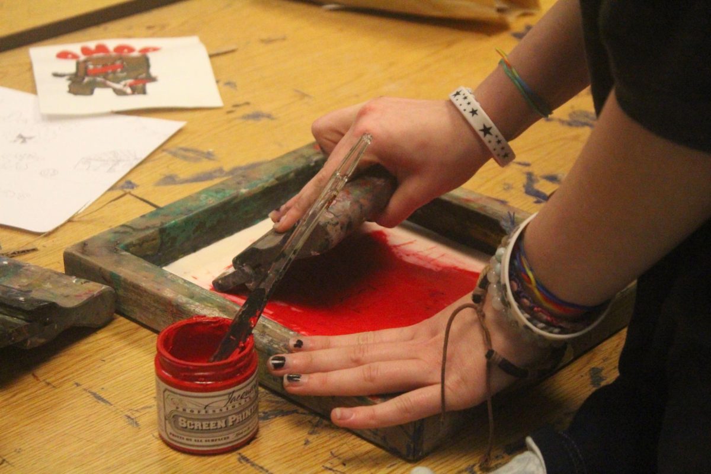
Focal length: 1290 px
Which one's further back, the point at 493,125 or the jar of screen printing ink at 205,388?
the point at 493,125

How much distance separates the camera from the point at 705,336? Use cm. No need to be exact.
~74 cm

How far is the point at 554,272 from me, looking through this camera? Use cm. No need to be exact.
~76 cm

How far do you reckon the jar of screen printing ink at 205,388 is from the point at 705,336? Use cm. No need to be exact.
~29 cm

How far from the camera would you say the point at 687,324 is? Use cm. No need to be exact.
~75 cm

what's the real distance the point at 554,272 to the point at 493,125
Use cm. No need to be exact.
~19 cm

